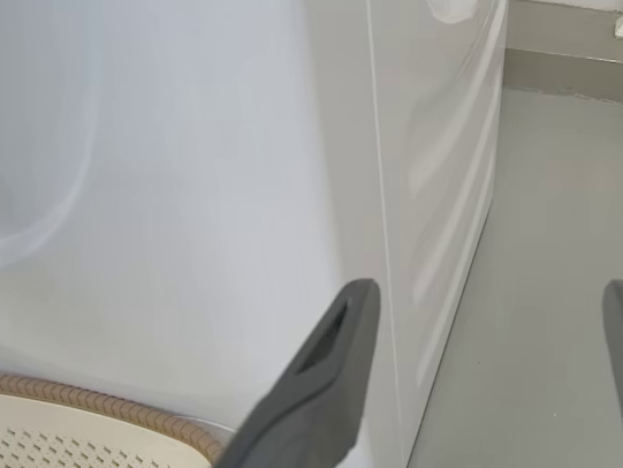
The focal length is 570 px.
nearer to lens (the washing machine at <196, 77> / the surface at <548, 293>) = the washing machine at <196, 77>
nearer item, the surface at <584, 412> vs the surface at <23, 72> = the surface at <23, 72>
depth at the surface at <118, 12> = 8.1 inches
camera-to-surface at <561, 155> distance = 31.9 inches
foreground pick, the surface at <449, 9> vs the surface at <275, 67> = the surface at <275, 67>
